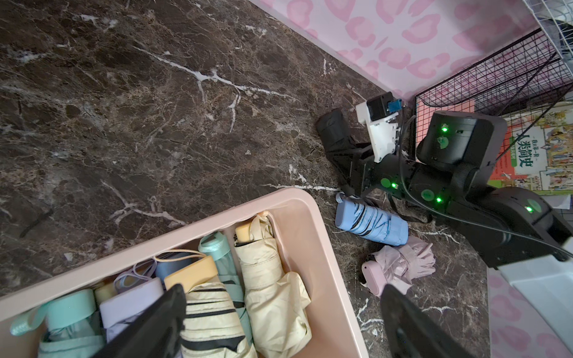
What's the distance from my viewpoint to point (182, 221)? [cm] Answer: 29.5
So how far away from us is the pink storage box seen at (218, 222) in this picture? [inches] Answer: 7.2
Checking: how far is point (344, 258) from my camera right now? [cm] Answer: 39.9
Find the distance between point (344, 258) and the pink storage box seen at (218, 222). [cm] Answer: 29.7
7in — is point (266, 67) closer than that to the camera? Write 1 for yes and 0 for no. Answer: 0
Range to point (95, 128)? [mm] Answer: 271
